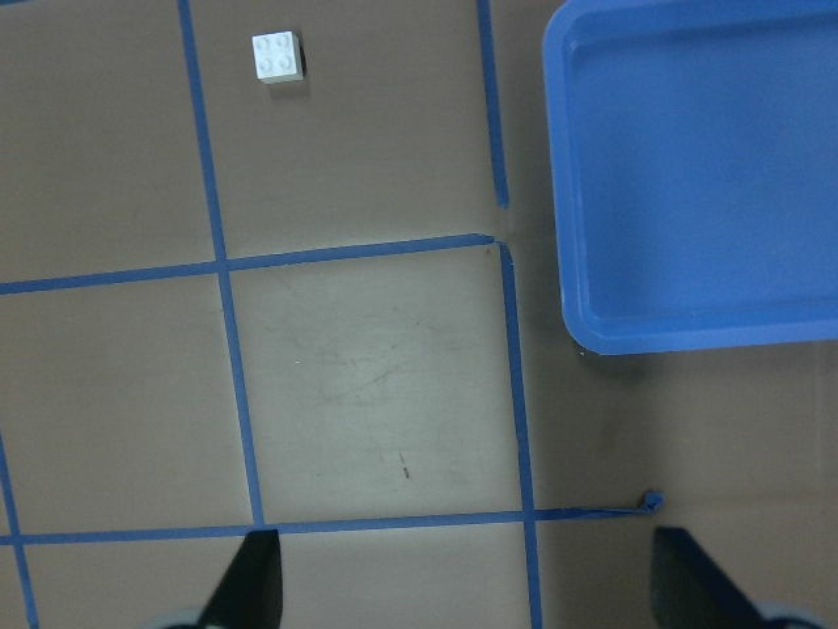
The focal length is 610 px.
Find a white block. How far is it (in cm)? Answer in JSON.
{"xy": [278, 58], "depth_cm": 48.4}
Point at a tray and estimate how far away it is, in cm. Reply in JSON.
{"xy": [694, 110], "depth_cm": 46.2}
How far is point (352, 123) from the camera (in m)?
0.496
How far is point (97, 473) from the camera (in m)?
0.565
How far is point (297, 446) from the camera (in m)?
0.540
